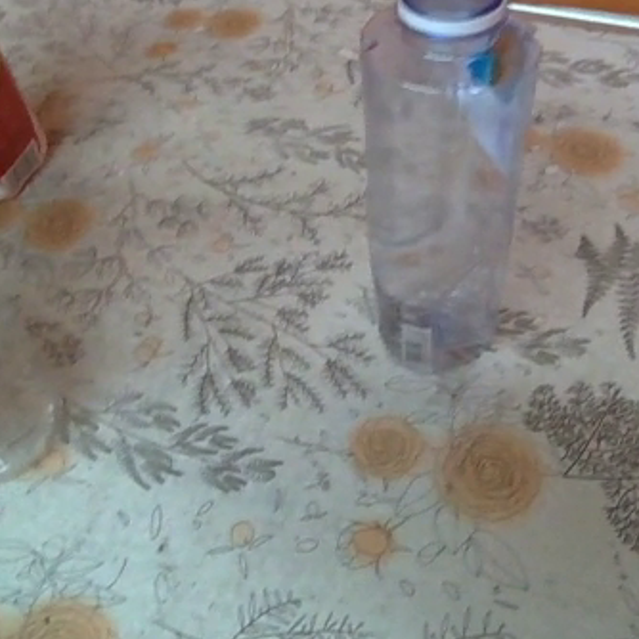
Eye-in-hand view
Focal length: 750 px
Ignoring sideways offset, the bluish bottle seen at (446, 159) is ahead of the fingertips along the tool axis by 0.141 metres.
